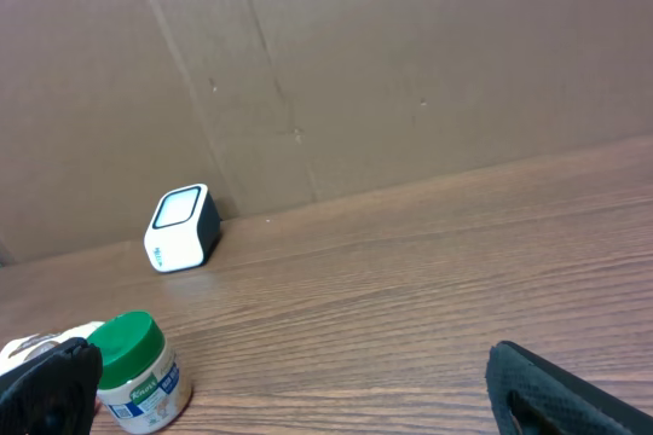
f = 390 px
Prompt: how much further forward from the fingertips to the jar
Measure in cm. Return JSON.
Response: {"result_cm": 15}

Prompt: How should I move, left or right, to get my gripper in line with the jar? Return JSON.
Response: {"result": "left"}

Prompt: If I want the jaws centered on the jar vertically in the wrist view, how far up or down do I go? Measure in cm. Return JSON. Positive means up.
Response: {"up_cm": -18}

